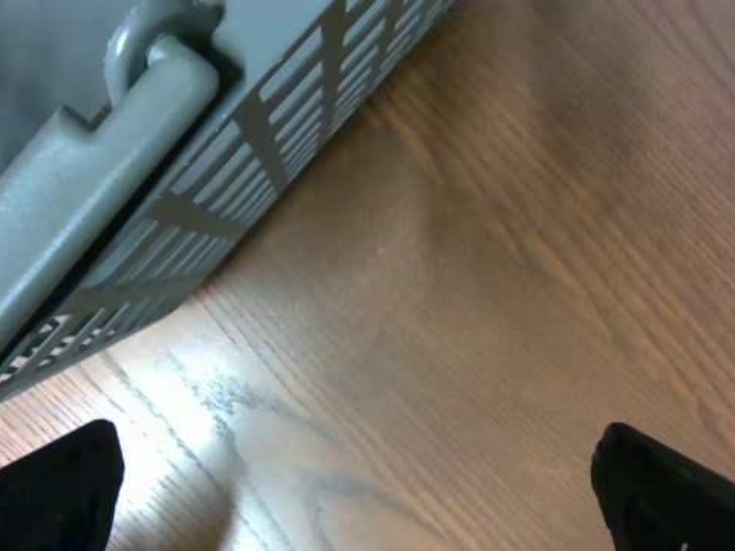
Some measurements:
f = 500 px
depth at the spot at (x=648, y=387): 35.7 cm
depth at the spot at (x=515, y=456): 35.2 cm
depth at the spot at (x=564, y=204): 35.8 cm
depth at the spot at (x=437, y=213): 35.3 cm
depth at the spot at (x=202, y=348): 34.3 cm
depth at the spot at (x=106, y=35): 32.8 cm
